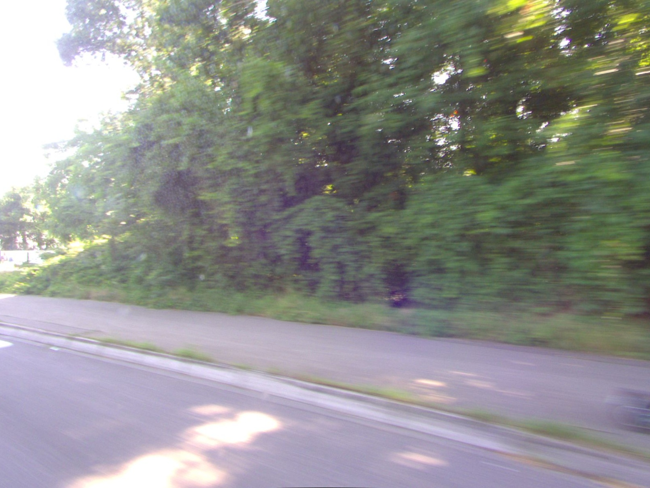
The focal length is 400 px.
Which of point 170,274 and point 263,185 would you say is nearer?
point 263,185

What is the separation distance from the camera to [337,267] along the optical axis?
10.6 metres

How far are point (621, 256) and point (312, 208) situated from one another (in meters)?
5.91

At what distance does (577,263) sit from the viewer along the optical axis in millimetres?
6702

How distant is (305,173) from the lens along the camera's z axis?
1012 cm

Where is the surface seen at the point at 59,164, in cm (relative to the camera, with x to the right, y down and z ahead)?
(-1899, -547, 2864)

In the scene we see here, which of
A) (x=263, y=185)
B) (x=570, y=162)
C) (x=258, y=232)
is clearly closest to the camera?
(x=570, y=162)

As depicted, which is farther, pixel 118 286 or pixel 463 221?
pixel 118 286

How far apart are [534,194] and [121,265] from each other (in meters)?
12.6

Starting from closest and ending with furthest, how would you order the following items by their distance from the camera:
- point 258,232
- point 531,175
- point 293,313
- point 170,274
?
point 531,175, point 293,313, point 258,232, point 170,274

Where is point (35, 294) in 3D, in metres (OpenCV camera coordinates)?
(-10.26, 1.71, 14.06)

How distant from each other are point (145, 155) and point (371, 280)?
6.09 meters

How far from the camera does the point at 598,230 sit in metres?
6.23

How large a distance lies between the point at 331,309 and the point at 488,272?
12.1 feet

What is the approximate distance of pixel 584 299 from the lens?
21.1ft

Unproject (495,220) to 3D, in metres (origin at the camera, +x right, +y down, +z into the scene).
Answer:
(3.04, -0.40, 7.16)

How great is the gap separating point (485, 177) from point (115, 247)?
39.3 feet

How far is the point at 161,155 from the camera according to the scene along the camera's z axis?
28.8ft

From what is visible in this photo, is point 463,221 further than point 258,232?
No

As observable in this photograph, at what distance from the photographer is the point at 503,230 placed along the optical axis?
7076 millimetres

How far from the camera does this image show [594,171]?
6237 millimetres

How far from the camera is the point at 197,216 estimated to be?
1087 centimetres

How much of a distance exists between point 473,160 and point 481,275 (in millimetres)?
2938
